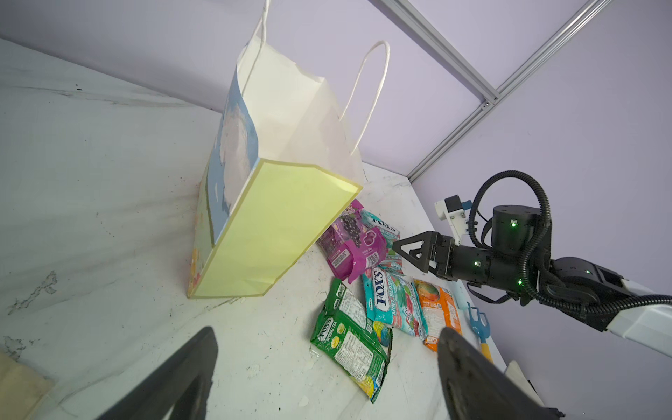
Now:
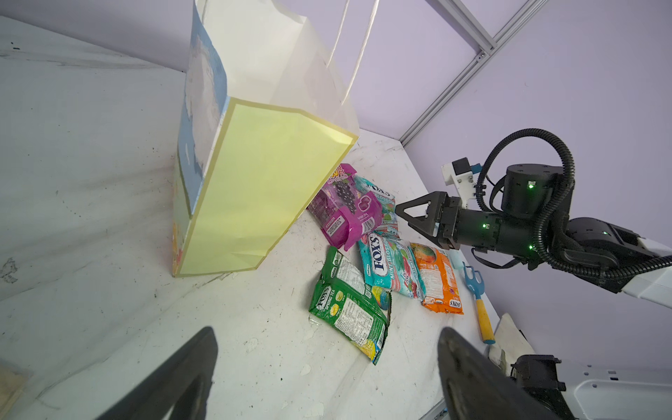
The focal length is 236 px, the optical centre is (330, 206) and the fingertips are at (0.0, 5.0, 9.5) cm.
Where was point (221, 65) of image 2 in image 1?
[254, 129]
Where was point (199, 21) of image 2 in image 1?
[239, 93]
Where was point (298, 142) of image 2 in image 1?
[311, 190]
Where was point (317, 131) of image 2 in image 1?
[328, 181]
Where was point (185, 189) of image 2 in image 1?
[211, 221]
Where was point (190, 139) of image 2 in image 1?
[220, 181]
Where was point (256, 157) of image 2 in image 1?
[275, 201]
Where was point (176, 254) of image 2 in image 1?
[194, 277]
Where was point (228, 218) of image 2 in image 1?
[245, 249]
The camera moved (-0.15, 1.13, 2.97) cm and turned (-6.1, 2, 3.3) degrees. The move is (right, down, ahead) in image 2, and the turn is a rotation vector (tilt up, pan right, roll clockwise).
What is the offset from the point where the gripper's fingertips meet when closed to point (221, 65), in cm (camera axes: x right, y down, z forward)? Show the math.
Same point in image 1: (254, 129)
Lens distortion: small
With the camera's turn undone = (254, 129) rotated by (6.1, -2, -3.3) degrees = (236, 104)
Disparity in y = 104 − 65 = 39 px
Pixels from centre = 104 − 206 = -102 px
Depth = (focal length × move down − pixels from centre × move ahead) ÷ disparity = (236 × 1.13 − (-102) × 2.97) ÷ 39 = (266.68 − (-302.94)) ÷ 39 = 569.62 ÷ 39 = 14.6 cm
Right of the camera ≈ -6.8 cm
Down from the camera ≈ -8.2 cm
Offset = (right, down, depth) − fingertips = (-6.8, -8.2, 14.6) − (0.0, 5.0, 9.5) = (-6.8, -13.2, 5.1) cm
Between the fingers? no
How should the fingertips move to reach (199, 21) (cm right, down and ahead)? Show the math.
Same point in image 1: (239, 93)
Lens distortion: small
With the camera's turn undone = (239, 93) rotated by (6.1, -2, -3.3) degrees = (216, 65)
Disparity in y = 65 − 21 = 44 px
Pixels from centre = 65 − 206 = -141 px
Depth = (focal length × move down − pixels from centre × move ahead) ÷ disparity = (236 × 1.13 − (-141) × 2.97) ÷ 44 = (266.68 − (-418.77)) ÷ 44 = 685.45 ÷ 44 = 15.6 cm
Right of the camera ≈ -8.7 cm
Down from the camera ≈ -11.5 cm
Offset = (right, down, depth) − fingertips = (-8.7, -11.5, 15.6) − (0.0, 5.0, 9.5) = (-8.7, -16.5, 6.1) cm
Between the fingers? no
